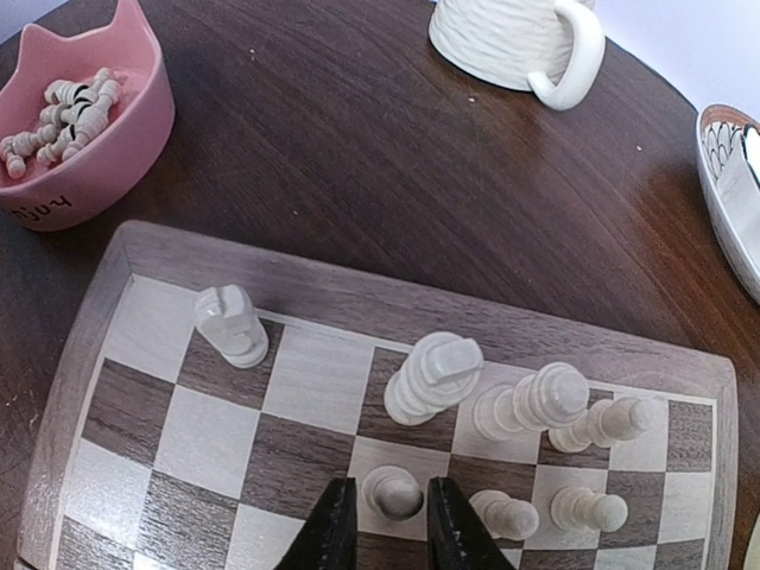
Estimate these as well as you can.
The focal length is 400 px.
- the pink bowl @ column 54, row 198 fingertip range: 0.184 m
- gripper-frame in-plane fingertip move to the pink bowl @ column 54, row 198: left: 0.153 m, up: 0.066 m
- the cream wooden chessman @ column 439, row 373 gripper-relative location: right: 0.009 m, up: 0.041 m, back: 0.001 m
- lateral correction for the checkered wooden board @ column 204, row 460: left
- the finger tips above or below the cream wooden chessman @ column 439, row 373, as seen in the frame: below
